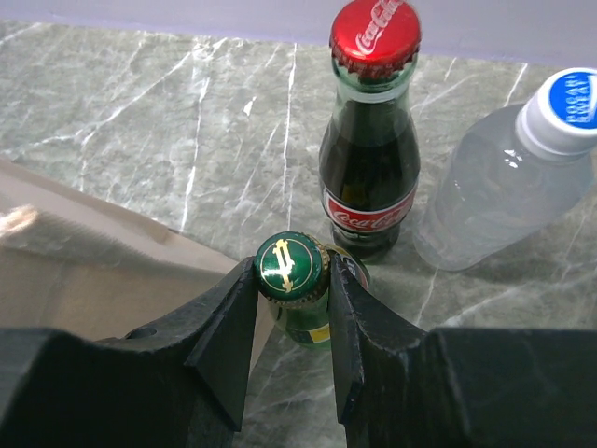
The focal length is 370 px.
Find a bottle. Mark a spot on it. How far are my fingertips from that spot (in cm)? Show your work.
Where the fingertips would meet: pixel (292, 267), depth ≈ 14.9 cm
Bottle: pixel (519, 170), depth ≈ 16.2 cm
Forward = object depth - fingertip depth = 16.2 - 14.9 = 1.3 cm
Right of the fingertips ≈ 10.0 cm
Down from the fingertips ≈ -4.1 cm
Straight-line distance = √(forward² + right² + down²) = √(1.3² + 10.0² + (-4.1)²) = 10.9 cm
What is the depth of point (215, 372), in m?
0.08
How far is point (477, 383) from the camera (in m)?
0.03
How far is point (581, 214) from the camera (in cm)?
31.9
